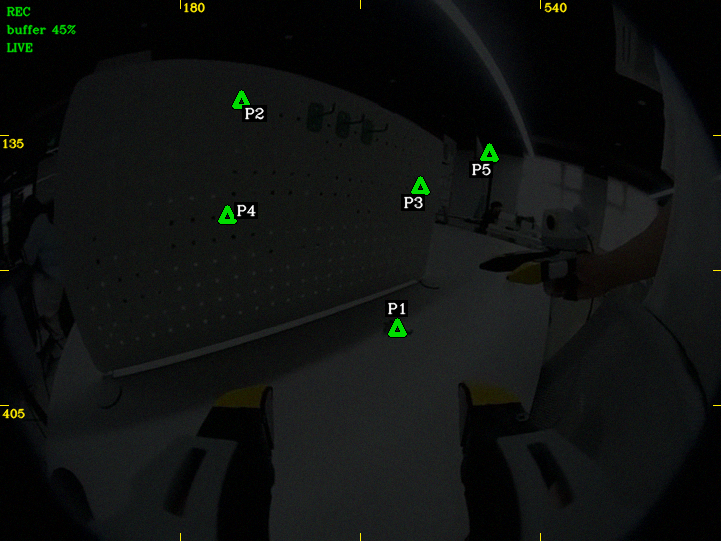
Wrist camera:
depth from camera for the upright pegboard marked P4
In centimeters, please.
23.9 centimeters
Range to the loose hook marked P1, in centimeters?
39.9 centimeters
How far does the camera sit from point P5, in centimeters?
474.9 centimeters
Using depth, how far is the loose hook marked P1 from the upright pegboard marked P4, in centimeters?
31.3 centimeters
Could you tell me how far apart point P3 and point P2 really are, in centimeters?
40.1 centimeters
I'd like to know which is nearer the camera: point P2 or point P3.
point P2
